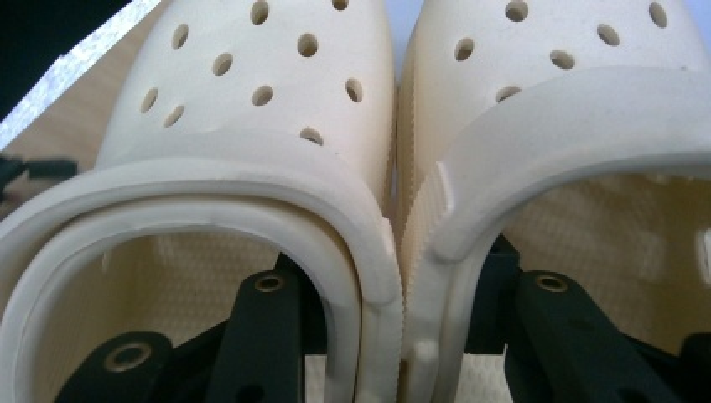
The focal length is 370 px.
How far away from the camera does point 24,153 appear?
410mm

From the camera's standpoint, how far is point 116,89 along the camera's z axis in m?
0.427

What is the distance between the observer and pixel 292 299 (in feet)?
0.223

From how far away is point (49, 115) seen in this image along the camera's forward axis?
1.388ft

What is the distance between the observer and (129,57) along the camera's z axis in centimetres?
43.9

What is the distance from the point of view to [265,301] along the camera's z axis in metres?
0.068
